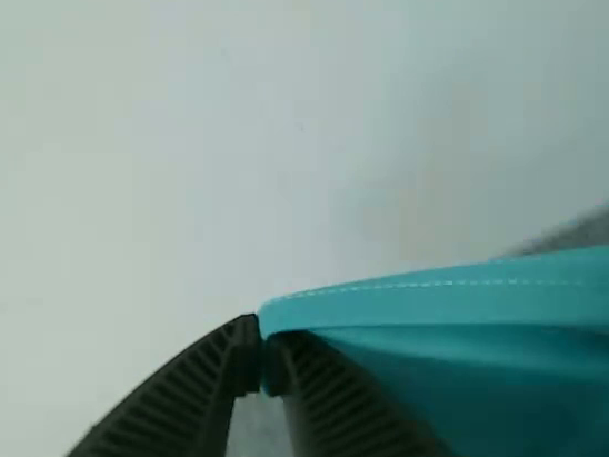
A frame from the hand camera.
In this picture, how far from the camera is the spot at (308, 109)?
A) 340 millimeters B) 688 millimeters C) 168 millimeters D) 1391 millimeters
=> A
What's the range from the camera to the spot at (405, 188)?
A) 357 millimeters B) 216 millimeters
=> A
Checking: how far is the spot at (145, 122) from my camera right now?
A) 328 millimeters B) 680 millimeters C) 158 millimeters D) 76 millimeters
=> A
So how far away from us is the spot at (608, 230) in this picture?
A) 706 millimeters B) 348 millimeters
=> B
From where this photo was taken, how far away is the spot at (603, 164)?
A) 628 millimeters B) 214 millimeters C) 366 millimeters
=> C
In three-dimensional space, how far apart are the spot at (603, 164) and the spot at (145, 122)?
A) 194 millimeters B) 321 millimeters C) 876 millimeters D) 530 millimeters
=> B
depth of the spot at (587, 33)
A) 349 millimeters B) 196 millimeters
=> A
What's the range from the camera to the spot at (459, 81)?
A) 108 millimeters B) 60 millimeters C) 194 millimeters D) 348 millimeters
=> D
